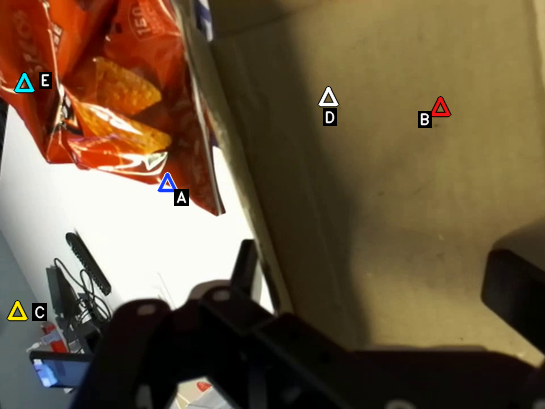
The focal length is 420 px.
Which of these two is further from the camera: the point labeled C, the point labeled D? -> The point labeled C.
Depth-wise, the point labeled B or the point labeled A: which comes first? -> The point labeled B.
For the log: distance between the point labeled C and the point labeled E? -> ~317.2 centimetres.
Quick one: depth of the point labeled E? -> ~24.7 centimetres.
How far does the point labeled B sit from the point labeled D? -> ~3.8 centimetres.
